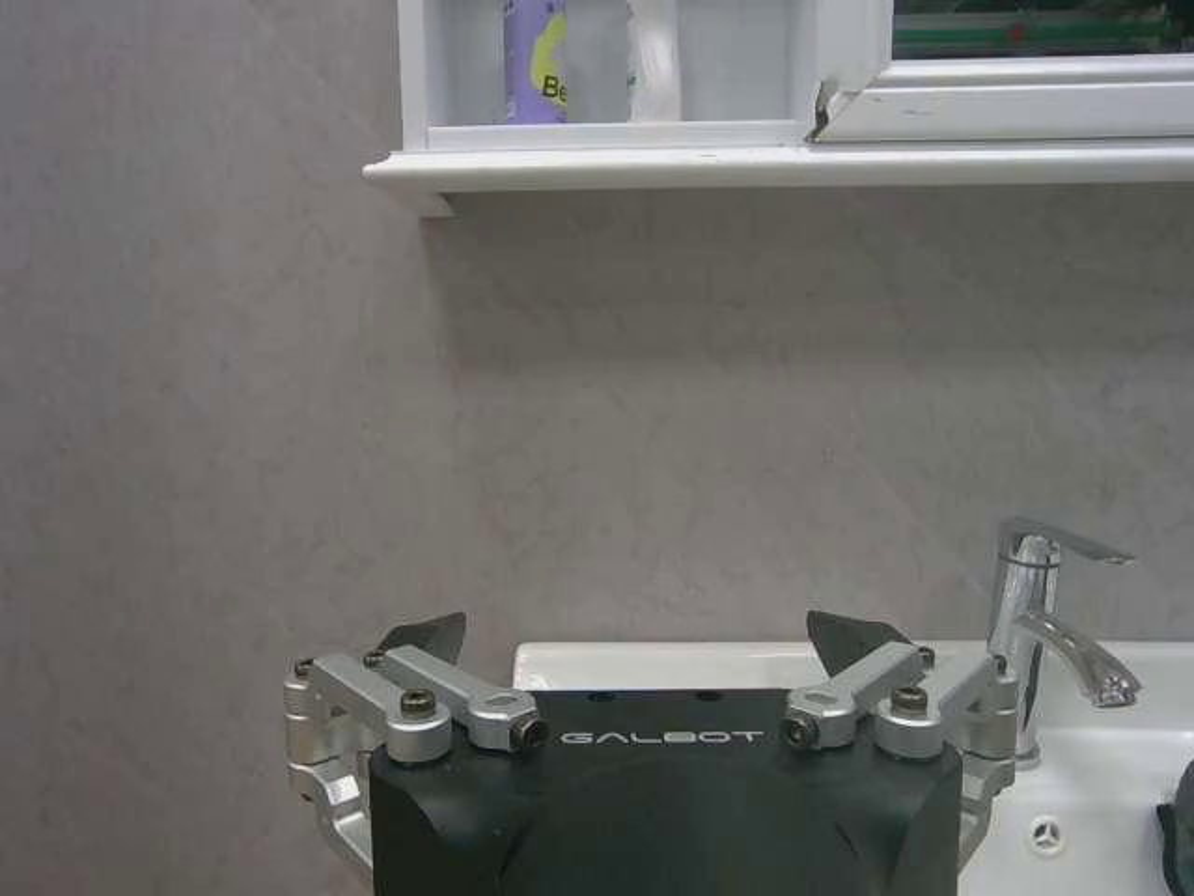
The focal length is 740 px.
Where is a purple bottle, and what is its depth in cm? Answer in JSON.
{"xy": [532, 56], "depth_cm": 49.8}
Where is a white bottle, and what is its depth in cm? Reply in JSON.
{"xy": [655, 60], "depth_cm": 53.3}
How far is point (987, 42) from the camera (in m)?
0.530
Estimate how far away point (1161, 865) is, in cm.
52.8
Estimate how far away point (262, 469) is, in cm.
64.6
